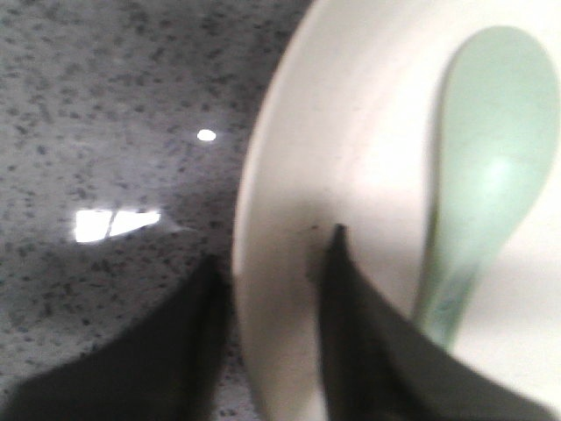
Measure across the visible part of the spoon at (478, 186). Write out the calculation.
Physical span ~ 3.3 cm
Opposite edges: (437, 181), (538, 195)
Apparent span = sqrt((538 - 437)**2 + (195 - 181)**2) = 102 px
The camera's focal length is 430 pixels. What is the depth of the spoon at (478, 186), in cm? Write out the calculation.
Distance from the camera = focal length * physical span / apparent span = 430 * 3.3 / 102 = 13.9 cm
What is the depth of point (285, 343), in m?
0.121
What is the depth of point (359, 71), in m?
0.119
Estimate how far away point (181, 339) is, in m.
0.077
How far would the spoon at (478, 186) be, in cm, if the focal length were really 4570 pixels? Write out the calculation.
Distance from the camera = focal length * physical span / apparent span = 4570 * 3.3 / 102 = 147.9 cm
